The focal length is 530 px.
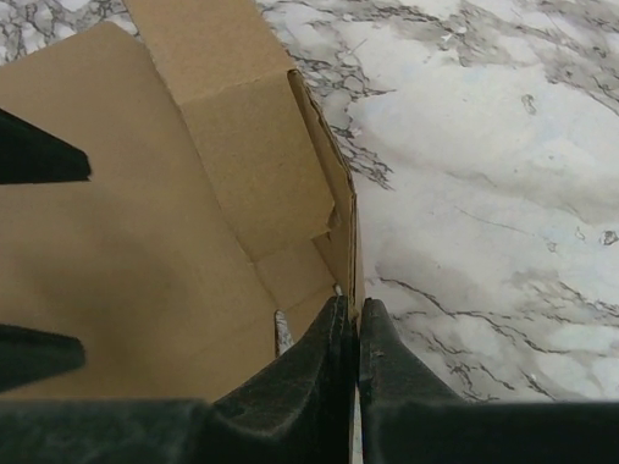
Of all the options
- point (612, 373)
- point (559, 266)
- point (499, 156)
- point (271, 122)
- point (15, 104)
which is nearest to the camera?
point (271, 122)

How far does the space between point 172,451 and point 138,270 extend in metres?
0.246

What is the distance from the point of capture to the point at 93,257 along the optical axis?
0.276m

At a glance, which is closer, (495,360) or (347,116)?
(495,360)

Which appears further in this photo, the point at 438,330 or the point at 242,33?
the point at 438,330

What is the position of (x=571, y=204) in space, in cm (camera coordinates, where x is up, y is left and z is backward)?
(1.3, -12.0, -22.9)

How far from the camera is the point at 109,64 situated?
0.331 m

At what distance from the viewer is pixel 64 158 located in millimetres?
220

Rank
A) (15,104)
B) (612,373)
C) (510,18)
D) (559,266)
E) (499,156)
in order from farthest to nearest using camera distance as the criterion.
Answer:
(15,104) → (510,18) → (499,156) → (559,266) → (612,373)

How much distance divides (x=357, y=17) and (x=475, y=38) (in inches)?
2.73

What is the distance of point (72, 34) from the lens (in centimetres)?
35.5

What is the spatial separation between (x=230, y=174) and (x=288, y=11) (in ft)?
0.727

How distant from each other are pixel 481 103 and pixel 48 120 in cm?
24.2

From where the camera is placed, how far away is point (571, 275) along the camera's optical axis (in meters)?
0.216

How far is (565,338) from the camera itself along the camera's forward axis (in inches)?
8.14

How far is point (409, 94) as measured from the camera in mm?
274

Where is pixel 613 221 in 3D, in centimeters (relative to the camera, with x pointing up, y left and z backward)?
(0.5, -13.5, -22.1)

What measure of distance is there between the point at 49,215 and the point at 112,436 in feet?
0.932

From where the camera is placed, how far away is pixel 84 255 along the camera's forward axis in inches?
10.90

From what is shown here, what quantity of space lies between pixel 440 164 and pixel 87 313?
183 mm

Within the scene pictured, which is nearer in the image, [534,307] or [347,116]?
[534,307]

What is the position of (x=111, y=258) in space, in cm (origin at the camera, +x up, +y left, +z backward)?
(-1.3, 9.6, -27.4)

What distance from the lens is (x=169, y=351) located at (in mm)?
248
